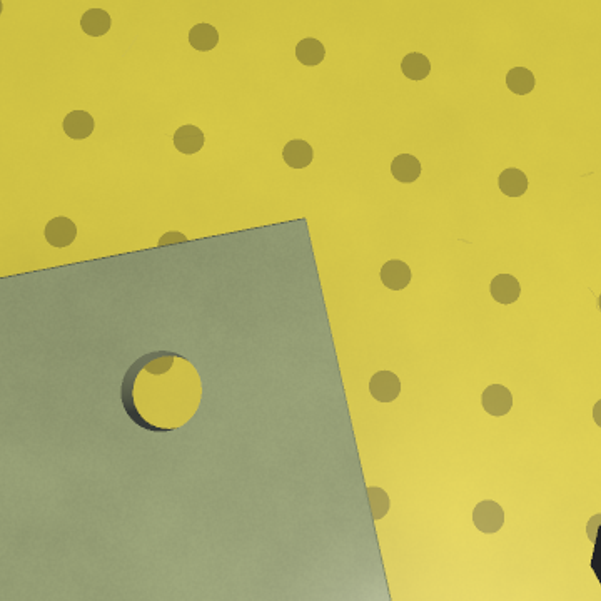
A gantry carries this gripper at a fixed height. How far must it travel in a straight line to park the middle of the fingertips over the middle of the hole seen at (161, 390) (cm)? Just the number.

3.3

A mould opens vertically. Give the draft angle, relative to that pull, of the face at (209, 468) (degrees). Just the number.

90

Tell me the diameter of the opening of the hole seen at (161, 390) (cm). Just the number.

2.0

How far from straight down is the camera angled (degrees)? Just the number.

10

